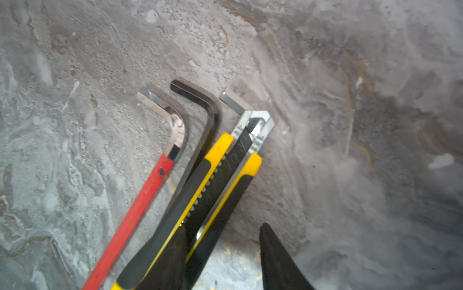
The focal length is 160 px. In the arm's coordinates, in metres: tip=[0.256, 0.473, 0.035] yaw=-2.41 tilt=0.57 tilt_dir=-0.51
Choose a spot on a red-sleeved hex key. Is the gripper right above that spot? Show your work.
Red-sleeved hex key: pixel (140, 200)
Where the gripper would land: (224, 220)
Gap right in the picture ≈ -0.060 m
Gap up in the picture ≈ 0.012 m
Picture right, in the arm's axes = (cos(yaw), sin(yaw)) = (cos(-2.41), sin(-2.41)) = (-0.744, -0.668)
Picture up, in the arm's axes = (-sin(yaw), cos(yaw)) = (0.668, -0.744)
Move = gap right · picture right + gap up · picture up = -0.060 · (-0.744, -0.668) + 0.012 · (0.668, -0.744) = (0.053, 0.031) m
Goal = tip + move = (0.256, 0.473) + (0.053, 0.031) = (0.309, 0.504) m
Length of the move = √(0.053² + 0.031²) = 0.061 m
Lined up (within 0.02 m)? 0.061 ≥ 0.02, so no
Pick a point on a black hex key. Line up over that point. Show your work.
Black hex key: pixel (211, 118)
Where the gripper would land: (224, 220)
Gap right in the picture ≈ -0.009 m
Gap up in the picture ≈ 0.067 m
Picture right, in the arm's axes = (cos(yaw), sin(yaw)) = (cos(-2.41), sin(-2.41)) = (-0.744, -0.668)
Picture up, in the arm's axes = (-sin(yaw), cos(yaw)) = (0.668, -0.744)
Move = gap right · picture right + gap up · picture up = -0.009 · (-0.744, -0.668) + 0.067 · (0.668, -0.744) = (0.051, -0.044) m
Goal = tip + move = (0.256, 0.473) + (0.051, -0.044) = (0.307, 0.429) m
Length of the move = √(0.051² + (-0.044)²) = 0.067 m
Lined up to begin with (within 0.02 m)? 0.067 ≥ 0.02, so no
